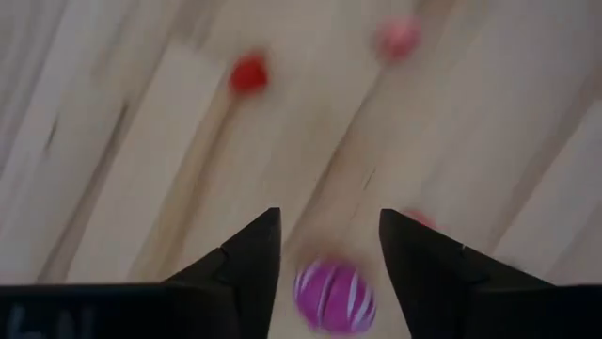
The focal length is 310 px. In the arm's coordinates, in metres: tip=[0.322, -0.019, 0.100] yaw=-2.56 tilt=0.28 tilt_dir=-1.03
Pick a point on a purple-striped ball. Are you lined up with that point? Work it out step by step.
Purple-striped ball: pixel (333, 292)
Where the gripper would land: (316, 188)
Gap right in the picture ≈ 0.010 m
Gap up in the picture ≈ -0.062 m
Picture right, in the arm's axes = (cos(yaw), sin(yaw)) = (cos(-2.56), sin(-2.56)) = (-0.836, -0.549)
Picture up, in the arm's axes = (-sin(yaw), cos(yaw)) = (0.549, -0.836)
Move = gap right * picture right + gap up * picture up = 0.010 * (-0.836, -0.549) + (-0.062) * (0.549, -0.836) = (-0.042, 0.046) m
Goal = tip + move = (0.322, -0.019) + (-0.042, 0.046) = (0.280, 0.027) m
Length of the move = sqrt((-0.042)^2 + 0.046^2) = 0.062 m
Lined up (within 0.02 m)? 0.062 >= 0.02, so no
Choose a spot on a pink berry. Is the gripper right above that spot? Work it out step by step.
Pink berry: pixel (398, 37)
Where the gripper would land: (316, 188)
Gap right in the picture ≈ 0.053 m
Gap up in the picture ≈ 0.100 m
Picture right, in the arm's axes = (cos(yaw), sin(yaw)) = (cos(-2.56), sin(-2.56)) = (-0.836, -0.549)
Picture up, in the arm's axes = (-sin(yaw), cos(yaw)) = (0.549, -0.836)
Move = gap right * picture right + gap up * picture up = 0.053 * (-0.836, -0.549) + 0.100 * (0.549, -0.836) = (0.011, -0.113) m
Goal = tip + move = (0.322, -0.019) + (0.011, -0.113) = (0.333, -0.132) m
Length of the move = sqrt(0.011^2 + (-0.113)^2) = 0.114 m
Lined up (within 0.02 m)? 0.114 >= 0.02, so no
